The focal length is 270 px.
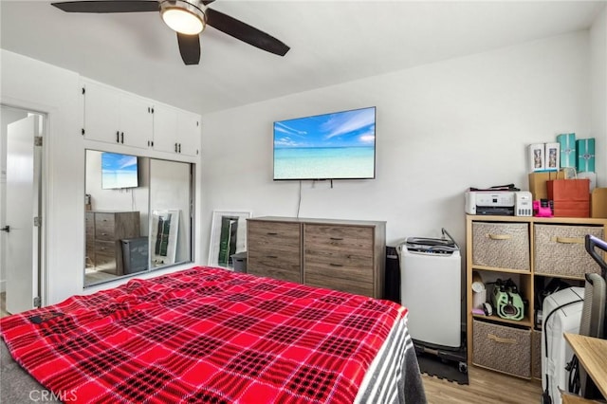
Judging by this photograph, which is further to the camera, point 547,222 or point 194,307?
point 547,222

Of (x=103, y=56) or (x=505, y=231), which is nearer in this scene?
(x=505, y=231)

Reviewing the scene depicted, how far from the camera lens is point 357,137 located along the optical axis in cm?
277

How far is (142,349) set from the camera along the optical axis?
96cm

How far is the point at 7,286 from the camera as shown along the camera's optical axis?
2986 mm

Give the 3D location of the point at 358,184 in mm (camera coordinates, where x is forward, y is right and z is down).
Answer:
(2936, 592, -191)

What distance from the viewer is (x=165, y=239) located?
12.6 feet

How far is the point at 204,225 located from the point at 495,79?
3.93 metres

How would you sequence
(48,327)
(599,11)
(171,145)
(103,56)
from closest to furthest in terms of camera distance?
(48,327)
(599,11)
(103,56)
(171,145)

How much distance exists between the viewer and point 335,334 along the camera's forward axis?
1070 mm

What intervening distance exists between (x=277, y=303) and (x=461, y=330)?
179 centimetres

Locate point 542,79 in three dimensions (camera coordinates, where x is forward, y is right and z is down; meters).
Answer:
(2.20, 1.95, -1.00)

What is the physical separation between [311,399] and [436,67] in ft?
9.43

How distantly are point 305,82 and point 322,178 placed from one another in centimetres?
109

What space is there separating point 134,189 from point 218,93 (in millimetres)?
1659

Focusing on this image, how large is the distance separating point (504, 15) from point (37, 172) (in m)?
4.24

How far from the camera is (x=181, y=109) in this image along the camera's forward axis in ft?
12.7

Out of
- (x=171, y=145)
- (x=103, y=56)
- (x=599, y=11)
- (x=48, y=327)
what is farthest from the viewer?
(x=171, y=145)

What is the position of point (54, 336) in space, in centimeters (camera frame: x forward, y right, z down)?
(103, -95, 51)

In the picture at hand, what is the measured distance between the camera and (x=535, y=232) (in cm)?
190

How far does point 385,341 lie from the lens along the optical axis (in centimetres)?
110

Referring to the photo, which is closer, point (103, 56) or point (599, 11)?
point (599, 11)

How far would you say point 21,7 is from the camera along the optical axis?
5.99 ft
